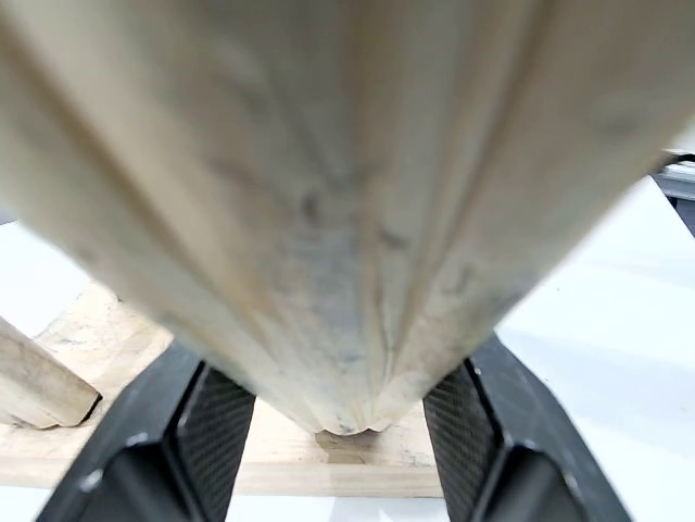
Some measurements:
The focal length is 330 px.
the point at (83, 41) or the point at (63, 410) in front: the point at (83, 41)
the point at (194, 259) distance to camera: 0.045 m
the point at (573, 21) z distance from camera: 0.030 m
depth at the point at (238, 282): 0.048 m
the point at (13, 79) depth from viewpoint: 0.031 m
